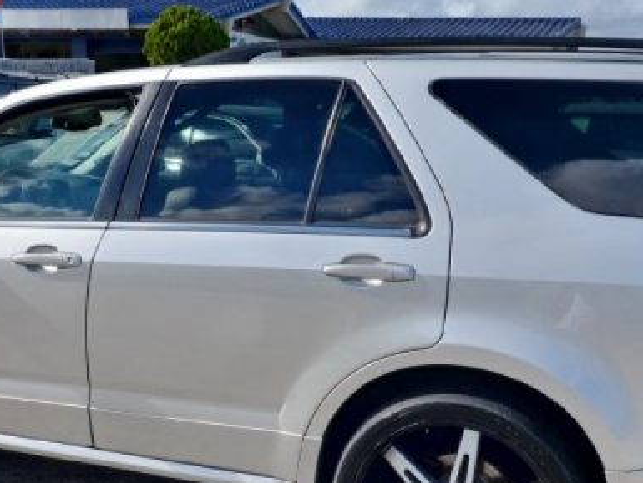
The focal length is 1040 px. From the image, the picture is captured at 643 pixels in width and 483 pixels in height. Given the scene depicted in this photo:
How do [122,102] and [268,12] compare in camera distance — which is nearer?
[122,102]

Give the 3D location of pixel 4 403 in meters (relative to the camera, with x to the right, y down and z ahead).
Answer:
(-1.16, 0.59, 3.71)

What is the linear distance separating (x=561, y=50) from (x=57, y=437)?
218cm

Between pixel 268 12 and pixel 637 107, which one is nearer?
pixel 637 107

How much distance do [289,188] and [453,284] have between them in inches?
25.8

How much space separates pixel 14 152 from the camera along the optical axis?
12.8 ft

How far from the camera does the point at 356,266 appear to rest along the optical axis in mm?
3149

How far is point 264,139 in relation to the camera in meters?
3.49

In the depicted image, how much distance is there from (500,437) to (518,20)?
108ft

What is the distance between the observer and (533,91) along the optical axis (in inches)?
127

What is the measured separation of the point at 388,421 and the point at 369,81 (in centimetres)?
108

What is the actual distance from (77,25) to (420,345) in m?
31.9

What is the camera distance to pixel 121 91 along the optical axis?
3713 millimetres

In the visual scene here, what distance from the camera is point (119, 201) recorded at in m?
3.57

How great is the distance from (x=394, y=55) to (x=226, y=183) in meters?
0.70

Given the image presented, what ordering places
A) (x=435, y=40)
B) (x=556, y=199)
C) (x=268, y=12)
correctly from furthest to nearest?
(x=268, y=12)
(x=435, y=40)
(x=556, y=199)

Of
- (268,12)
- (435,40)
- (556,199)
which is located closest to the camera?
(556,199)

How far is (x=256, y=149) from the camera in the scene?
3.49 m

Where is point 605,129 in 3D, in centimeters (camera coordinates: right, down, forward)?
(84, -33, 315)

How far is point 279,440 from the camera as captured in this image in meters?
3.32

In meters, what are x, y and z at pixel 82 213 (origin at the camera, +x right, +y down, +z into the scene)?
(-0.85, -0.10, 3.65)

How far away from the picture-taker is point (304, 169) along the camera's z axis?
11.1 ft
